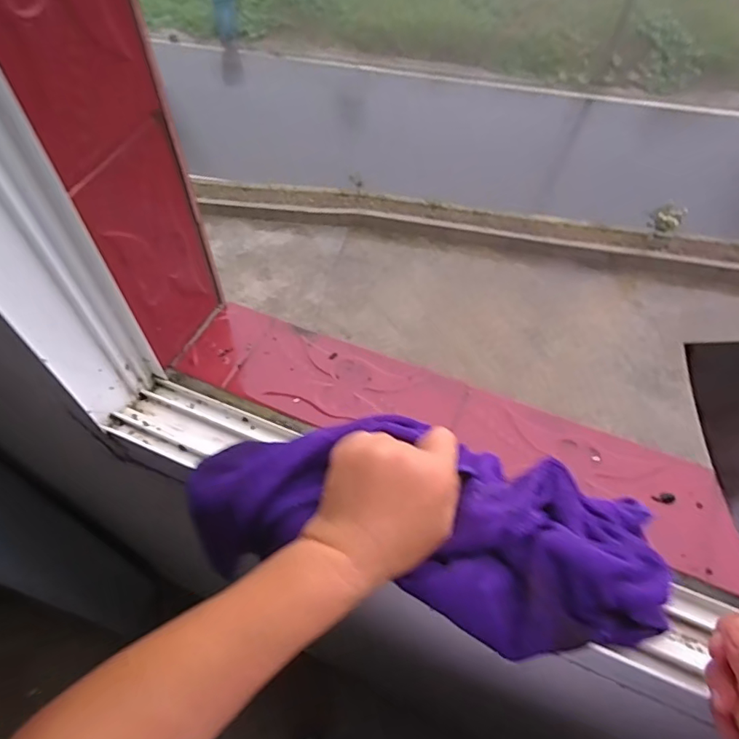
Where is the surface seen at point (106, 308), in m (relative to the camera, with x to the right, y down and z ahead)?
(-0.198, -0.045, 0.369)

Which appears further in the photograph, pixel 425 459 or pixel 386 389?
pixel 386 389

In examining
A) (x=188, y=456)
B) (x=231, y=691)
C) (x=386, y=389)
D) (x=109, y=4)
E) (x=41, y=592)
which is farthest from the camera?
(x=41, y=592)

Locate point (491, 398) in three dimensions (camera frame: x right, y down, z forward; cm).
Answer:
(10.5, 2.9, 45.9)

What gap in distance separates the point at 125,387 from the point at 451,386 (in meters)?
0.285

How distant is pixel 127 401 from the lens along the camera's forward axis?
41.8 cm

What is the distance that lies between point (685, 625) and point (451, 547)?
170 millimetres

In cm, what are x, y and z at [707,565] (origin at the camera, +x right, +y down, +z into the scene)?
(24.1, 14.3, 37.9)

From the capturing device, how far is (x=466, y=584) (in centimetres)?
31.9

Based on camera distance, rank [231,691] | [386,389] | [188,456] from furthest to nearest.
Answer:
1. [386,389]
2. [188,456]
3. [231,691]

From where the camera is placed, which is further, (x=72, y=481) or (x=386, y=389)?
(x=72, y=481)

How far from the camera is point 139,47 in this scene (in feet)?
1.071

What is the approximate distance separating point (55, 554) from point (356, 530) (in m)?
0.741

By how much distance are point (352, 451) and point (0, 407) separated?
58.5 cm

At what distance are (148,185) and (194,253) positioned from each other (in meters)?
0.087

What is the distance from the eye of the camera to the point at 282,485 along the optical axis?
0.349 meters

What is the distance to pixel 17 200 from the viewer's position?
276mm

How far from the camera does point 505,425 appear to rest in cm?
44.2

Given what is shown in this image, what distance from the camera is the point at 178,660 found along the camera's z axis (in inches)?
9.95

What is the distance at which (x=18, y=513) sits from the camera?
0.721 metres

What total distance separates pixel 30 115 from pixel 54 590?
2.640 ft

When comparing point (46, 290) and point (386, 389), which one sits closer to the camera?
point (46, 290)

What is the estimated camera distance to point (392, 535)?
0.975ft
